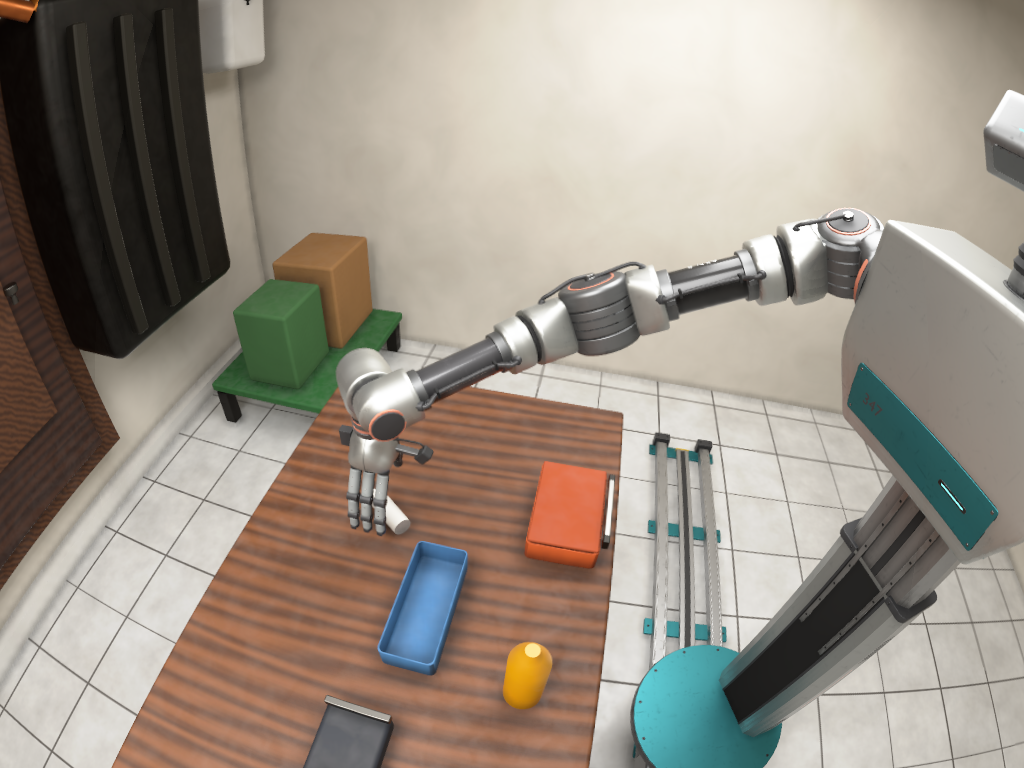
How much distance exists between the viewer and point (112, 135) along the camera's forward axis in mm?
1144

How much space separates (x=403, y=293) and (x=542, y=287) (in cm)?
72.8

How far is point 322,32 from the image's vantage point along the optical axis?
6.271 feet

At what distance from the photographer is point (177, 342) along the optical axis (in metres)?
2.152

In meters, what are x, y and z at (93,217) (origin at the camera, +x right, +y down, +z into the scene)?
(-1.229, -0.489, 1.167)

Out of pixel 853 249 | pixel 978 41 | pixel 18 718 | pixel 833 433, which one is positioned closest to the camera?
pixel 853 249

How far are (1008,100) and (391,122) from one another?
229.0cm

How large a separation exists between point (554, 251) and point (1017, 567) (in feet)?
9.369

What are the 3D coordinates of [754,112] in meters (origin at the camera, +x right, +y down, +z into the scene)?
(0.988, -1.106, 1.814)

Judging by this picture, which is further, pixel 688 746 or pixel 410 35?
pixel 410 35

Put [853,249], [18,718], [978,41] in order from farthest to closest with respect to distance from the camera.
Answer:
[978,41] → [18,718] → [853,249]

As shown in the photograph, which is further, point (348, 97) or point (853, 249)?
point (348, 97)

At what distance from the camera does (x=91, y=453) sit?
155.5cm

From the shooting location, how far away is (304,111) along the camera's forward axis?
7.087 feet

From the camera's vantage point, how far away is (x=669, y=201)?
2.134 meters

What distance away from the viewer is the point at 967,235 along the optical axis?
1.818 metres

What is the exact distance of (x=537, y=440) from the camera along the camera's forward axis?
3.817ft

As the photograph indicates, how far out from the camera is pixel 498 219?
7.697ft

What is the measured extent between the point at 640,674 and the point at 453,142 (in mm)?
2197

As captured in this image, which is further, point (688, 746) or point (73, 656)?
point (73, 656)

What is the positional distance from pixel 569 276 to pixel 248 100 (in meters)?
1.842

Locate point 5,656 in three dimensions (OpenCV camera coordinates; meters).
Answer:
(-1.824, 0.981, 1.100)

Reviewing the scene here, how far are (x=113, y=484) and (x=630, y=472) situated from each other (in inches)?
87.49
